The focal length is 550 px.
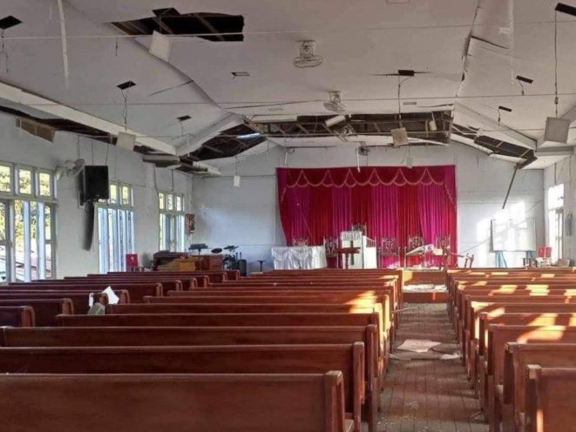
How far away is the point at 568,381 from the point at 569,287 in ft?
12.7

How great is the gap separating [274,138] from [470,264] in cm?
598

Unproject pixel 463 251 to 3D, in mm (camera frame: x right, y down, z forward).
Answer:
(4766, 961, 14512)

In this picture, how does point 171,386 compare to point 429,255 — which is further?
point 429,255

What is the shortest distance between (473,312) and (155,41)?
364cm

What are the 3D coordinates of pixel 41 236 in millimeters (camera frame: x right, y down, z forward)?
(-3948, 330, 9255)

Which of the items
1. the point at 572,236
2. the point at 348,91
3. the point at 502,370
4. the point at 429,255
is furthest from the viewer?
the point at 429,255

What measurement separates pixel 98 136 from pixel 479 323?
8.61 metres

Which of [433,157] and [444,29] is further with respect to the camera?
[433,157]

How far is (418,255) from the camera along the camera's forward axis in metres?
14.4

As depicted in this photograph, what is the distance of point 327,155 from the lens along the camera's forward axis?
1552 centimetres

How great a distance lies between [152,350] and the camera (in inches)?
86.1

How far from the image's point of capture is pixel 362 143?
14583mm

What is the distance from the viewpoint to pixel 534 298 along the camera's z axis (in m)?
3.90

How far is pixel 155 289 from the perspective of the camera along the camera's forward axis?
5514mm

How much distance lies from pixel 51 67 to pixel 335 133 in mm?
7097

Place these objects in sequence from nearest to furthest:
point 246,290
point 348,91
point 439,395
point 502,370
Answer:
point 502,370 → point 439,395 → point 246,290 → point 348,91

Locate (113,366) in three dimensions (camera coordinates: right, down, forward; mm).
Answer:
(-680, 592, 2231)

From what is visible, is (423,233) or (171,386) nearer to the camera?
(171,386)

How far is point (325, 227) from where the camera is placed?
614 inches

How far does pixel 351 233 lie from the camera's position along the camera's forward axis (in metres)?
14.4

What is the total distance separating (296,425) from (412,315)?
614 centimetres

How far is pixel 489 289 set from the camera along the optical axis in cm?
476
